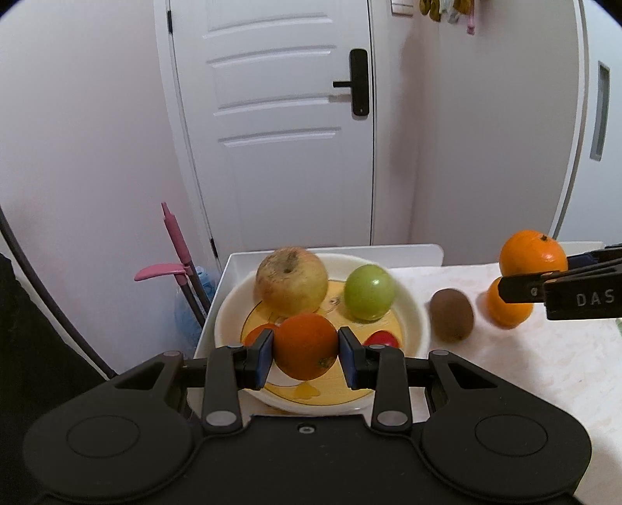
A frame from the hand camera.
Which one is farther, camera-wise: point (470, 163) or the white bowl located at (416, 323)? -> Point (470, 163)
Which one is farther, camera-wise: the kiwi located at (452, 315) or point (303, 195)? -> Point (303, 195)
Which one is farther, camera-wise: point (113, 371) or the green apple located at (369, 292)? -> Point (113, 371)
